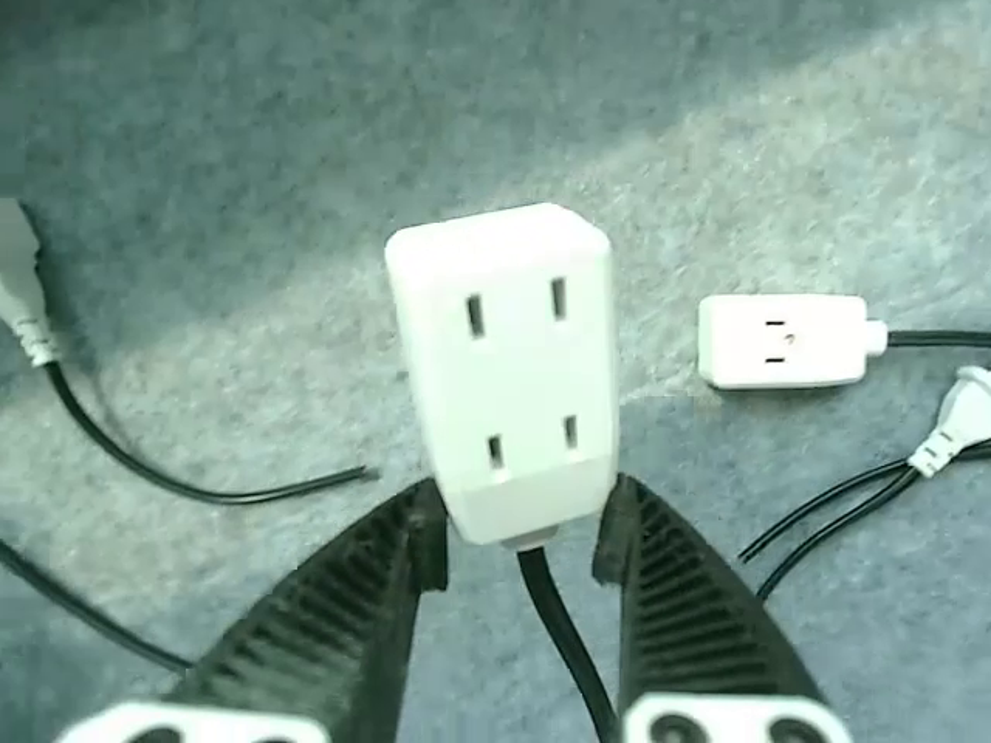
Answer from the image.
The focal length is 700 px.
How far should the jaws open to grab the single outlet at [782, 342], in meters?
0.030 meters
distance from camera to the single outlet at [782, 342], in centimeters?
22.5 centimeters
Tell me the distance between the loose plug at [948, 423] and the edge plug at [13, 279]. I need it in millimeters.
317 millimeters
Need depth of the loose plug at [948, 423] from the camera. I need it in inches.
9.5 inches
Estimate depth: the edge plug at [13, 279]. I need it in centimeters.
22.9 centimeters
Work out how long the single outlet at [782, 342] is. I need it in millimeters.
60 millimeters
